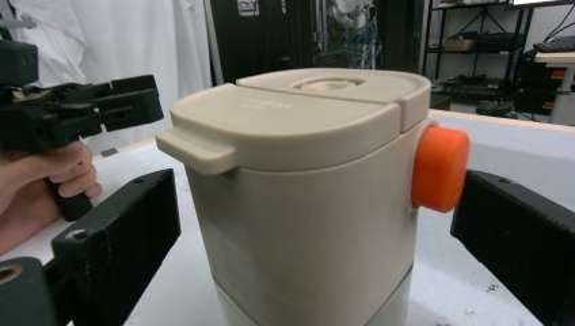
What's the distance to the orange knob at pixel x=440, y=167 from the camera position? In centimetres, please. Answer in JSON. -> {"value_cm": 6.4}
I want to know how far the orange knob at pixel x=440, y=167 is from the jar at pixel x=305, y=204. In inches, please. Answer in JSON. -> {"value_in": 1.3}
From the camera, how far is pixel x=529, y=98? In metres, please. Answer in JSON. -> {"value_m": 2.103}
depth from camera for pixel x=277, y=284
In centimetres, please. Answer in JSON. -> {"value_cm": 6.8}
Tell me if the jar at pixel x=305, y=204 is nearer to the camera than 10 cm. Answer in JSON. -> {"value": true}
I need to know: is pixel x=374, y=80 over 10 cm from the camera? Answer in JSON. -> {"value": false}
